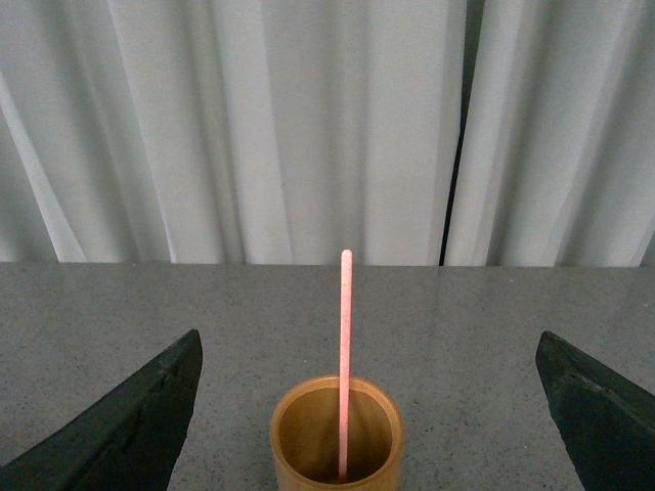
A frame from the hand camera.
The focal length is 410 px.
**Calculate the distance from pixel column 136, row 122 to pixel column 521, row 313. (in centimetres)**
Looks like 58.1 cm.

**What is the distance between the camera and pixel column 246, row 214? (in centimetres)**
Around 63.4 cm.

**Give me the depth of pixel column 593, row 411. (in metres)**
Approximately 0.080 m.

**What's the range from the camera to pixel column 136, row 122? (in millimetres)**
Around 547 mm.

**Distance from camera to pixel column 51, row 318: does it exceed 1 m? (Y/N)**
N

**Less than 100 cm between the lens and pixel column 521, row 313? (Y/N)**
Y

